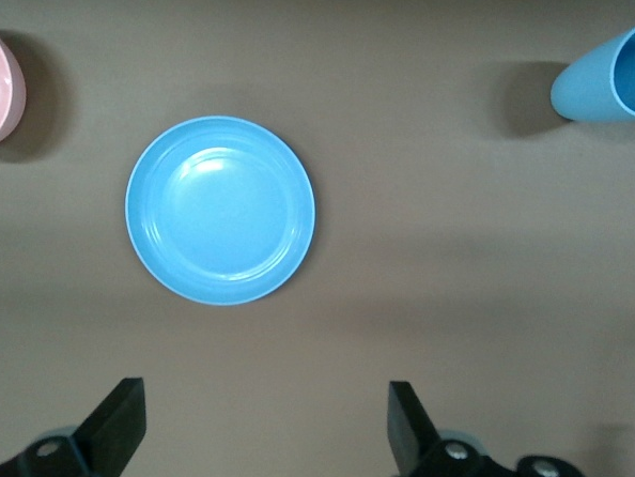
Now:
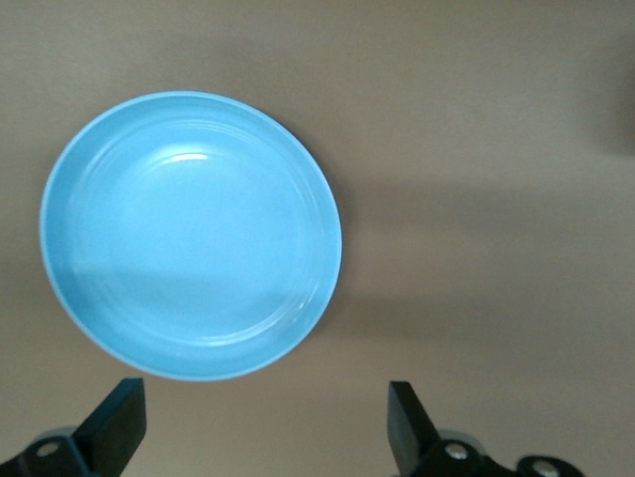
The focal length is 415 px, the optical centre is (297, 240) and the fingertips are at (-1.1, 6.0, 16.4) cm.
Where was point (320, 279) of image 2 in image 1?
[301, 232]
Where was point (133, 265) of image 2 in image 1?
[180, 232]
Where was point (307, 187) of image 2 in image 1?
[292, 175]
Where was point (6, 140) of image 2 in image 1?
[103, 155]
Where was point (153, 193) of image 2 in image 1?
[192, 183]
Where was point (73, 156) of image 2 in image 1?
[144, 161]
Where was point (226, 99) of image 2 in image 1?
[237, 119]
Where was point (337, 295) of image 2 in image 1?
[313, 246]
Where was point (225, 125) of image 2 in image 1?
[237, 136]
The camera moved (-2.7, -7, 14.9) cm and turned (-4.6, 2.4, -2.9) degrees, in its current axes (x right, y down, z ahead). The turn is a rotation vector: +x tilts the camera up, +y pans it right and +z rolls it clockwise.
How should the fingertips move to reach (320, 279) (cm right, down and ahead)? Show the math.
Same point in image 1: (301, 232)
Lens distortion: small
With the camera's turn undone = (301, 232) rotated by (4.6, -2.4, 2.9) degrees = (285, 198)
Disparity in y = 198 - 279 = -81 px
Pixels from centre = 198 - 240 = -42 px
Depth = (focal length · move down - pixels from centre · move ahead) / disparity = (415 · (-7) - (-42) · 14.9) / (-81) = (-2905 - (-625.8)) / (-81) = -2279.2 / (-81) = 28.1 cm
Right of the camera = (x - centre x) · depth / focal length = (320 - 297) · 28.1 / 415 = 1.6 cm
Down from the camera = (y - centre y) · depth / focal length = (279 - 240) · 28.1 / 415 = 2.6 cm
Offset = (right, down, depth) - fingertips = (1.6, 2.6, 28.1) - (-1.1, 6.0, 16.4) = (2.7, -3.4, 11.7) cm
Between the fingers? no
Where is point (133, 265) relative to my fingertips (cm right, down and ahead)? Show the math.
Same point in image 1: (180, 232)
Lens distortion: small
With the camera's turn undone = (180, 232) rotated by (4.6, -2.4, 2.9) degrees = (162, 192)
Disparity in y = 192 - 265 = -73 px
Pixels from centre = 192 - 240 = -48 px
Depth = (focal length · move down - pixels from centre · move ahead) / disparity = (415 · (-7) - (-48) · 14.9) / (-73) = (-2905 - (-715.2)) / (-73) = -2189.8 / (-73) = 30.0 cm
Right of the camera = (x - centre x) · depth / focal length = (133 - 297) · 30.0 / 415 = -11.9 cm
Down from the camera = (y - centre y) · depth / focal length = (265 - 240) · 30.0 / 415 = 1.8 cm
Offset = (right, down, depth) - fingertips = (-11.9, 1.8, 30.0) - (-1.1, 6.0, 16.4) = (-10.8, -4.2, 13.6) cm
Between the fingers? no
